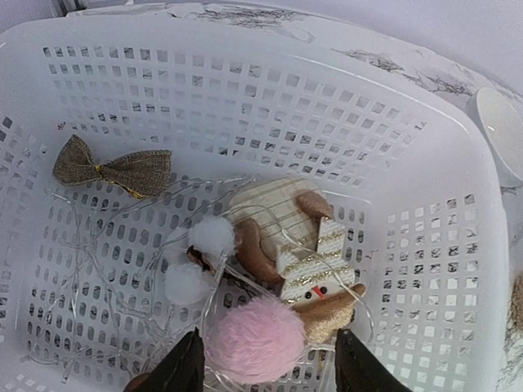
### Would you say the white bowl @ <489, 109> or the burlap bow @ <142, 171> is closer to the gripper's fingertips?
The burlap bow.

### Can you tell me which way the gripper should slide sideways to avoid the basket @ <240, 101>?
Right.

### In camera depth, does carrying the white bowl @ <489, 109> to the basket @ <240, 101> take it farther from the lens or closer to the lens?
Closer.

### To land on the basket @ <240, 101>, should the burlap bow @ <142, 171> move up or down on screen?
Up.

